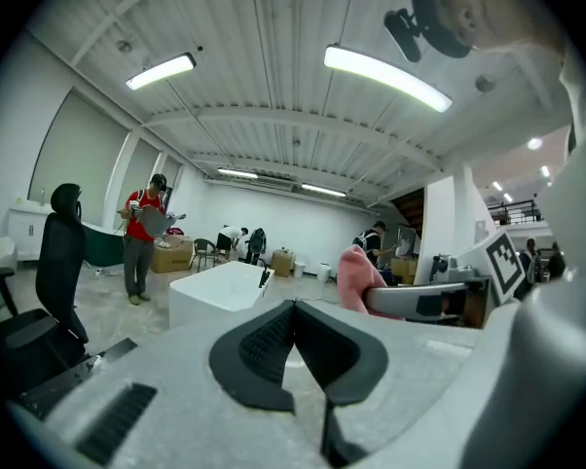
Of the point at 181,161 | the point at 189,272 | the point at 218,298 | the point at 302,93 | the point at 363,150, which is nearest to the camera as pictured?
the point at 218,298

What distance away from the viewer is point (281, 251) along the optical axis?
448.8 cm

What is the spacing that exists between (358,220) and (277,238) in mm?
2829

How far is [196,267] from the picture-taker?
2.976 metres

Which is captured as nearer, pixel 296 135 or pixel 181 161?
pixel 296 135

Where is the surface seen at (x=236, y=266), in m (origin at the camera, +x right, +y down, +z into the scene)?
(-0.876, 0.493, 2.161)

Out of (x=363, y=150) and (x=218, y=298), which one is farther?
(x=363, y=150)

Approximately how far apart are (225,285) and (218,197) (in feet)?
14.119

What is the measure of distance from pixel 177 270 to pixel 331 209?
456.2 cm

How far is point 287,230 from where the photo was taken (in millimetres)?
4756

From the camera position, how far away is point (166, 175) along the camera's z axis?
2.990m

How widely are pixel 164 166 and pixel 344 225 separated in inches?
219.21

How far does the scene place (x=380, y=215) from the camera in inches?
185.04

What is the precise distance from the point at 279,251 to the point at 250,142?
3.059 m

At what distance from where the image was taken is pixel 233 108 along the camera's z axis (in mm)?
1701

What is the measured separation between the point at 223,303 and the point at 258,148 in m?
3.133

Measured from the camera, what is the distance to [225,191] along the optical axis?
4761mm

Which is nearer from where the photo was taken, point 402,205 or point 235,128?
point 235,128

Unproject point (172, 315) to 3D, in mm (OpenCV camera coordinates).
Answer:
(-1043, 722, 982)

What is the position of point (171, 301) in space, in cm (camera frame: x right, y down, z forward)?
(-102.7, 57.9, 98.5)

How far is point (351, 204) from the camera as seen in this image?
4.671 metres

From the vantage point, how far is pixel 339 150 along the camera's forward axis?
8.207ft

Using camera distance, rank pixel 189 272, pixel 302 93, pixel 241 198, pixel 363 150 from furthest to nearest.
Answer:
pixel 241 198 > pixel 189 272 > pixel 363 150 > pixel 302 93
